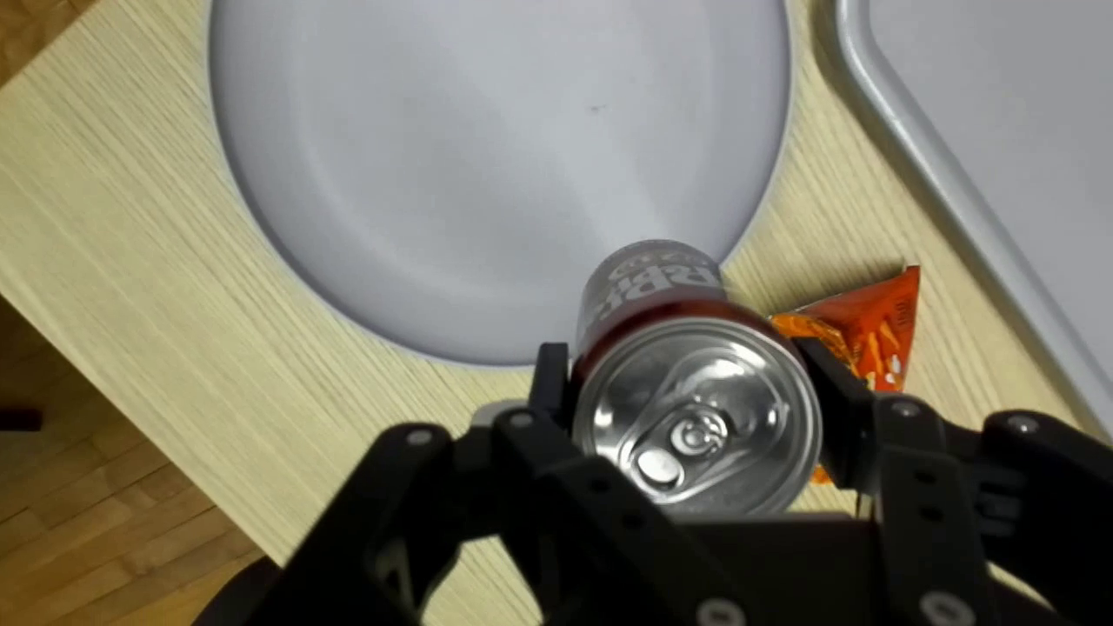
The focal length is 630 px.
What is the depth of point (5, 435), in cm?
119.4
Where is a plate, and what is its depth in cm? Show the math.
Location: (469, 142)
Edges: (236, 183), (768, 183)
Size in the image = 768 − 236 = 532 px
Physical size ≈ 25.3 cm
Depth = focal length × physical size / size in the image = 630 × 25.3 / 532 = 30.0 cm
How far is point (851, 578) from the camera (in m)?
0.082
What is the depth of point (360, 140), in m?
0.305
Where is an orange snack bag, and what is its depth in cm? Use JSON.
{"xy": [863, 320], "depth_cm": 29.1}
